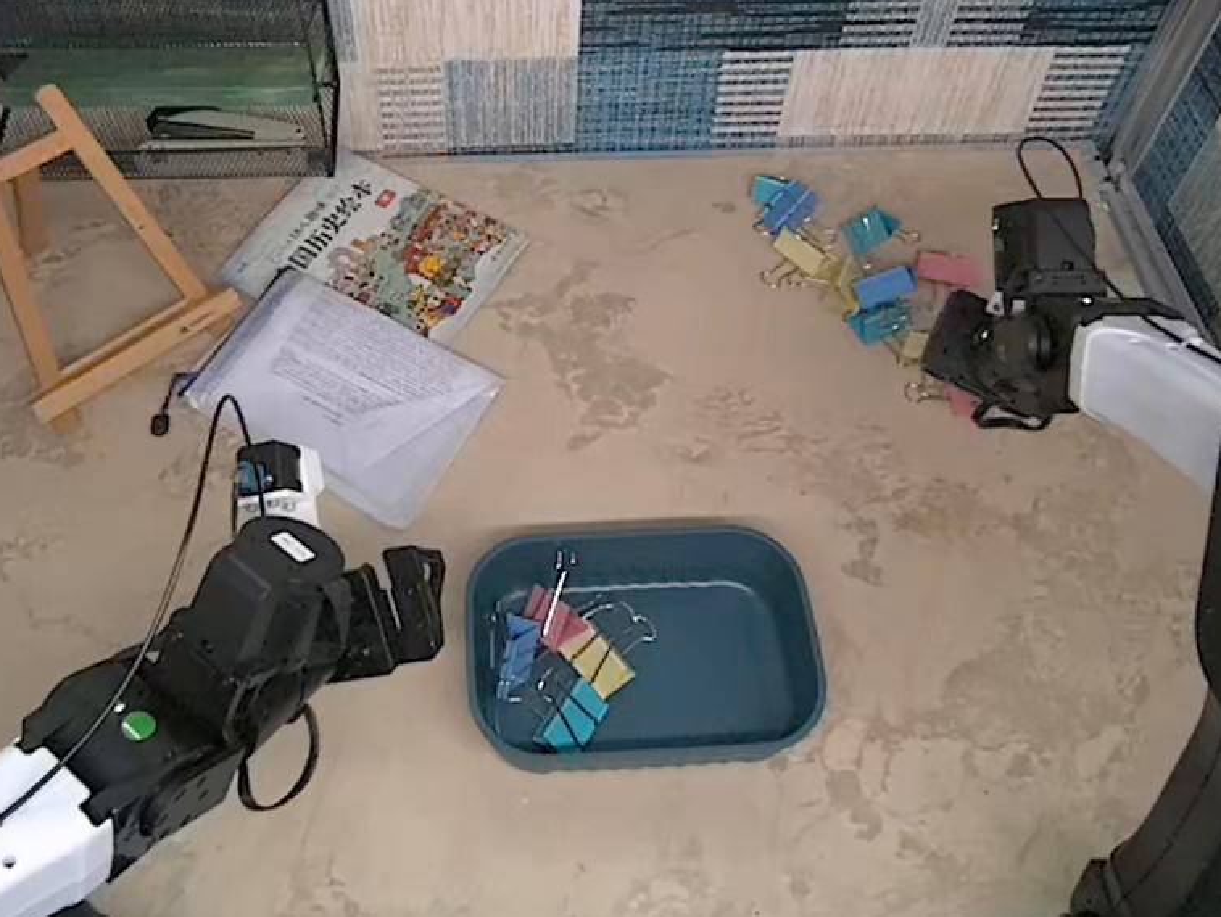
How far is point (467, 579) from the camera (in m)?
0.880
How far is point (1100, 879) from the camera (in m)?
0.679
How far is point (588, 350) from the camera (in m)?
1.084
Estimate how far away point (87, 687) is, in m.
0.592
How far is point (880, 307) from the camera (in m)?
1.083
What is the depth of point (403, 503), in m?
0.986
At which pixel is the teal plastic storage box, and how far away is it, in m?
(745, 685), 0.893 m
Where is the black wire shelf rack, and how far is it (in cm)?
(221, 34), 113.9 cm
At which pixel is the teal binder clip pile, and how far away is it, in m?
(873, 226), 1.112 m
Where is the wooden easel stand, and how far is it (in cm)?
(203, 311), 105.0 cm
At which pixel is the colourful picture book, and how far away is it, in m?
(427, 257), 1.139 m
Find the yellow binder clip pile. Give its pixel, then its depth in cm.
(801, 253), 114.0 cm
